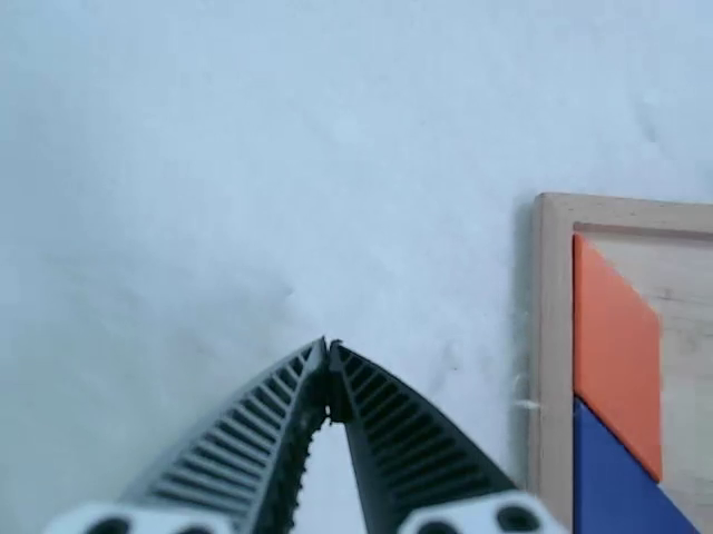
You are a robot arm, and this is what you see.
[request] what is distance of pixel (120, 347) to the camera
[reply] 15.4 cm
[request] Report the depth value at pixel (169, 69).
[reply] 17.4 cm
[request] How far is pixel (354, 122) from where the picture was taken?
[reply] 17.1 cm
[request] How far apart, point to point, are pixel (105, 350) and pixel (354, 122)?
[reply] 10.8 cm
